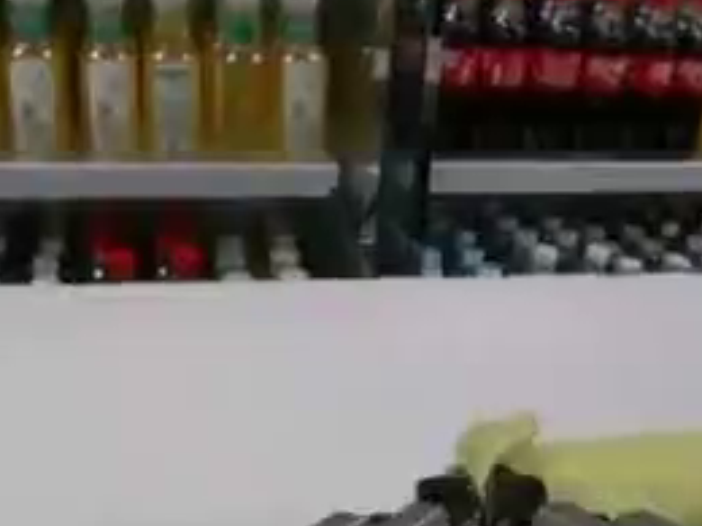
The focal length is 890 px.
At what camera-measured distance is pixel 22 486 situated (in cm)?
37.1

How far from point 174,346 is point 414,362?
130 millimetres

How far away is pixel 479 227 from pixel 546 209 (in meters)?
0.12

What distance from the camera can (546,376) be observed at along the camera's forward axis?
1.593ft

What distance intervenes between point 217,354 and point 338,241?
0.64 m

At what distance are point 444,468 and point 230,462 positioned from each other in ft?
0.31

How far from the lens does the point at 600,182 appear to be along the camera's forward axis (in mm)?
1162

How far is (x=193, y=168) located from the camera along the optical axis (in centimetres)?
103.0

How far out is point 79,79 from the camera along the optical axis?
3.332ft

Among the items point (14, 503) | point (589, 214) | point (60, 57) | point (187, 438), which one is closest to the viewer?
point (14, 503)

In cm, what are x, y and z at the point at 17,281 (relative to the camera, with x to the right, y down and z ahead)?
(-39.1, 2.3, 108.8)

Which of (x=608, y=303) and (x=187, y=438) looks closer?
(x=187, y=438)

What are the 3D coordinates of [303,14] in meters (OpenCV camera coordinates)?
(-0.053, -0.288, 1.048)

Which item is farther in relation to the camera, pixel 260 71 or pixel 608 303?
pixel 260 71

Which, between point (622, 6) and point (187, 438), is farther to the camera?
point (622, 6)

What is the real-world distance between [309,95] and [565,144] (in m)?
0.36

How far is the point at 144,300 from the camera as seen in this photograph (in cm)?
54.2

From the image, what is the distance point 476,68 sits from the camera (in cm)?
110.6

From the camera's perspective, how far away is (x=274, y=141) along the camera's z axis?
107.8 cm

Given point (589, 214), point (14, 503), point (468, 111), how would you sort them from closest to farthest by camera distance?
point (14, 503)
point (468, 111)
point (589, 214)

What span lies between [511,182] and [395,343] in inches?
26.18

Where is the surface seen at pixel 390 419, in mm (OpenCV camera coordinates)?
(20, 76, 434)

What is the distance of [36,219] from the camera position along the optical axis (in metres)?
1.21
